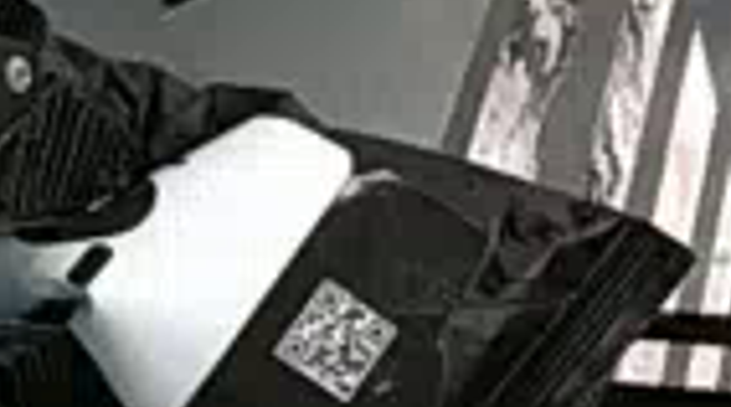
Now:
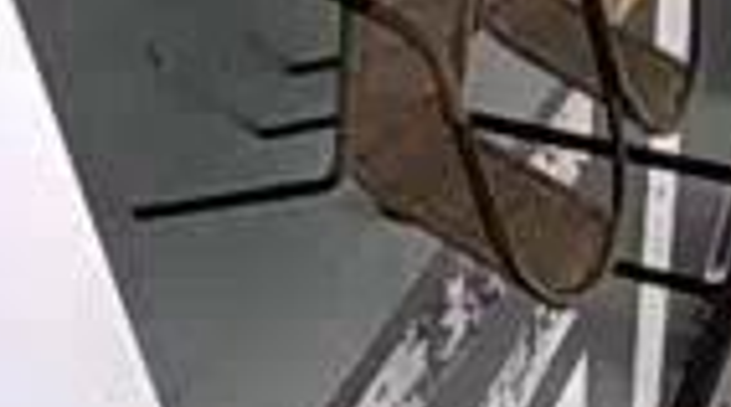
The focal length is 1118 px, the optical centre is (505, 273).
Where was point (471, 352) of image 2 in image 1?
[574, 55]
